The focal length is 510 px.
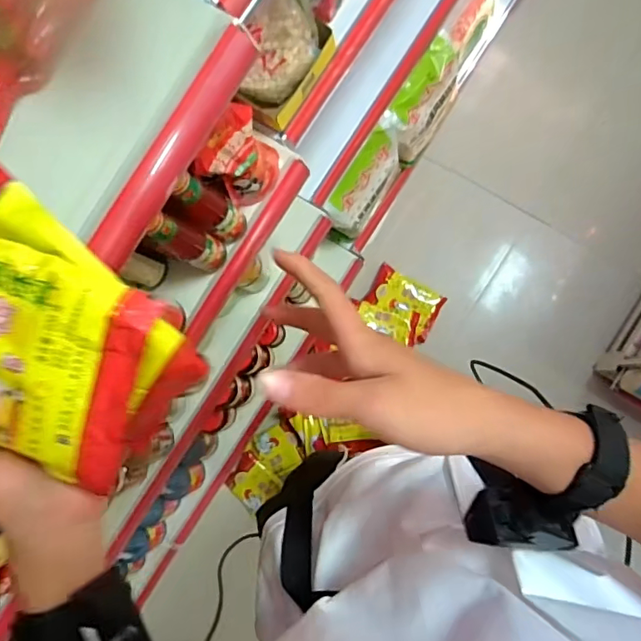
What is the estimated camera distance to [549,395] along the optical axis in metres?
1.46

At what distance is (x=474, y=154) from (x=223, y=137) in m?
1.99

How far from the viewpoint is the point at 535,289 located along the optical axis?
4.790ft

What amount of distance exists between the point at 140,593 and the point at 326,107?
128.3 cm

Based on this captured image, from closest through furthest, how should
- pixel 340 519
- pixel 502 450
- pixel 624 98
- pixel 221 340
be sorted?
1. pixel 502 450
2. pixel 340 519
3. pixel 221 340
4. pixel 624 98

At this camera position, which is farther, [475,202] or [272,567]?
[475,202]

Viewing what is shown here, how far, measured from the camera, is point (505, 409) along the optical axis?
27.2 cm

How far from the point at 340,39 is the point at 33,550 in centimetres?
76.6

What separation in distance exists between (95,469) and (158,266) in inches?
17.66

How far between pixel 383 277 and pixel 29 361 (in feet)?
4.13

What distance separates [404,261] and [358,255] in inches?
16.54

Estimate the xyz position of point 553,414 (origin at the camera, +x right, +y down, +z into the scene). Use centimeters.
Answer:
(12.9, 5.2, 28.0)

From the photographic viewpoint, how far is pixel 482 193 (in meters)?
1.55

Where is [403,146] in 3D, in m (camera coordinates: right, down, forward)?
(0.209, -0.438, 1.263)

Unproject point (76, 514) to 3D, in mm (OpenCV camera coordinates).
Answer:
(-169, 135, 360)

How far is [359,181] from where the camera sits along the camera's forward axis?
120.2 centimetres

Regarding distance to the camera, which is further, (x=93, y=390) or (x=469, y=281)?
(x=469, y=281)

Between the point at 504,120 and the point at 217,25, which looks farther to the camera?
the point at 504,120

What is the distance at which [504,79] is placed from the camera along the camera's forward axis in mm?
2015

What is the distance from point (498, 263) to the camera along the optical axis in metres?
1.52

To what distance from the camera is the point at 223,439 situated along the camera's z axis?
1.36 m

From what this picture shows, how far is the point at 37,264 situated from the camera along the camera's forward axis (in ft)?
0.99

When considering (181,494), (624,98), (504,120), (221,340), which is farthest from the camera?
(504,120)
